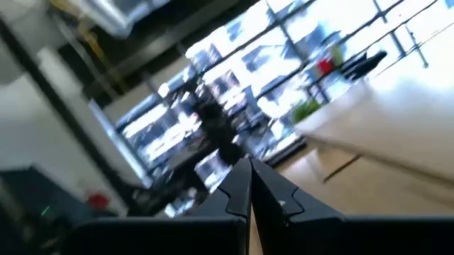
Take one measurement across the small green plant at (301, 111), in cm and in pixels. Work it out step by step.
Physical span ≈ 8.2 cm
Endpoints: (292, 118), (316, 102)
Span in the image = √((316 - 292)² + (118 - 102)²) = 29 px
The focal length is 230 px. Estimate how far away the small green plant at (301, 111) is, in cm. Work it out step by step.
Distance = focal length × physical span / span in the image = 230 × 8.2 / 29 = 65.0 cm
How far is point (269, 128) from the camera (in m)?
3.714
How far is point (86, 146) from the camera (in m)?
0.722
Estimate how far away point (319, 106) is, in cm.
66.8
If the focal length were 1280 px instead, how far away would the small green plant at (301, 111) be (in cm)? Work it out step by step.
Distance = focal length × physical span / span in the image = 1280 × 8.2 / 29 = 361.9 cm
